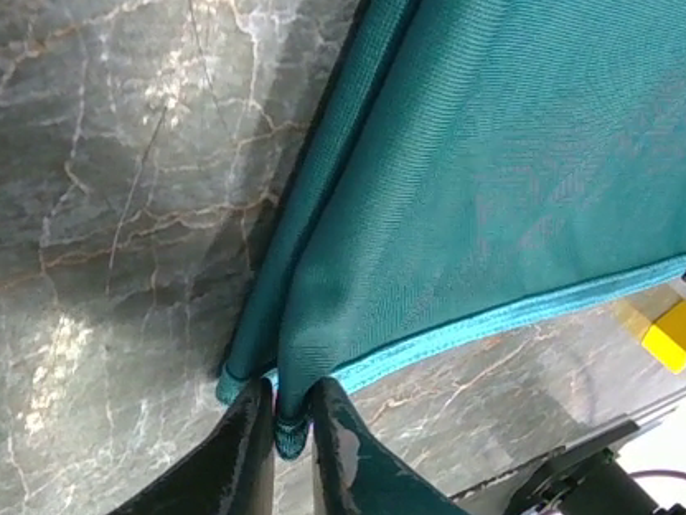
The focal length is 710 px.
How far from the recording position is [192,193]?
0.109 meters

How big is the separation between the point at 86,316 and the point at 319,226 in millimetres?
43

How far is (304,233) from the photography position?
128 mm

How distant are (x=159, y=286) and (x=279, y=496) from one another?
12.8 cm

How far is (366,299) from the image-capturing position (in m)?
0.156

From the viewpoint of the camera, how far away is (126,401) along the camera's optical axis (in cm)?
13.6

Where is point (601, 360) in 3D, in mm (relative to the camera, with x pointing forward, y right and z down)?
(386, 137, 55)

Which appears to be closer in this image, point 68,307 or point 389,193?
point 68,307

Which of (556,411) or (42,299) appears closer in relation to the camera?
(42,299)

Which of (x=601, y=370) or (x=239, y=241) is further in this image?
(x=601, y=370)

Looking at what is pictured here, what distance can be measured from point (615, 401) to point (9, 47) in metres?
0.531

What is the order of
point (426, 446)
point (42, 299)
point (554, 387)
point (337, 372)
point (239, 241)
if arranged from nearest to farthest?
point (42, 299), point (239, 241), point (337, 372), point (426, 446), point (554, 387)

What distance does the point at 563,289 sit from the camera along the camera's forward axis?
0.781 ft

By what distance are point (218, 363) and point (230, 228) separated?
39mm

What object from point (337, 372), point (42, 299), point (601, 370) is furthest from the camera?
point (601, 370)

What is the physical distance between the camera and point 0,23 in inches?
2.92

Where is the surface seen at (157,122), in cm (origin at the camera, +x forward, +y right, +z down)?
(9.6, -2.5, -1.8)

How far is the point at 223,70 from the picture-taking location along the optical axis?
97mm

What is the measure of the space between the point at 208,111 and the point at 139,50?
1.6cm

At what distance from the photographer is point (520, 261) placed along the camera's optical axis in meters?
0.205

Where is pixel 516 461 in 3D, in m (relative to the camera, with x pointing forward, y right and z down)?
(0.444, 0.108, 0.127)

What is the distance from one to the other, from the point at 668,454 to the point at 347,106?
0.870 m

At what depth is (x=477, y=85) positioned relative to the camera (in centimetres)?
13.1
